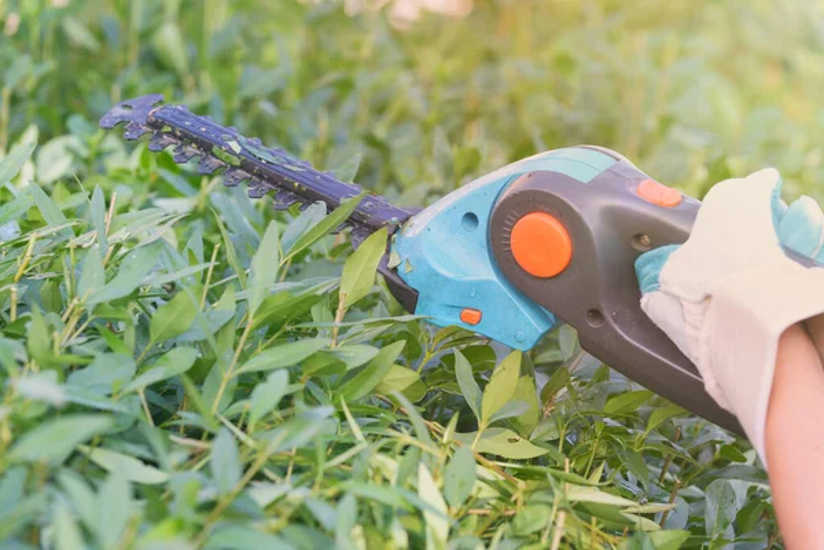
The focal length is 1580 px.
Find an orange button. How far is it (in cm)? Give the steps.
Location: (541, 245)
Opposite edges: (522, 217), (559, 272)
Span in pixels = √((559 − 522)² + (272 − 217)²) = 66 px
Physical span ≈ 3.6 cm
Distance = focal length × physical span / span in pixels = 1580 × 3.6 / 66 = 86.2 cm
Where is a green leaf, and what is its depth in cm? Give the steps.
Location: (58, 437)
Opposite edges: (8, 457), (110, 417)
Span in pixels = √((110 − 8)² + (457 − 417)²) = 110 px
Physical span ≈ 4.7 cm
Distance = focal length × physical span / span in pixels = 1580 × 4.7 / 110 = 67.5 cm
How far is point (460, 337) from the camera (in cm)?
91.8
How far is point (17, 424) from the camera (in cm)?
71.1
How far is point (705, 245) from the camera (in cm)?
81.1
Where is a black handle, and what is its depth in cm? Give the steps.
Location: (607, 275)
Opposite edges: (544, 173), (736, 432)
Span in pixels = √((736 − 544)² + (432 − 173)²) = 322 px
Physical span ≈ 17.3 cm
Distance = focal length × physical span / span in pixels = 1580 × 17.3 / 322 = 84.9 cm
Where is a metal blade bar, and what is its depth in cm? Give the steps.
Location: (246, 162)
Opposite edges: (114, 107), (400, 223)
Span in pixels = √((400 − 114)² + (223 − 107)²) = 309 px
Physical span ≈ 18.1 cm
Distance = focal length × physical span / span in pixels = 1580 × 18.1 / 309 = 92.6 cm
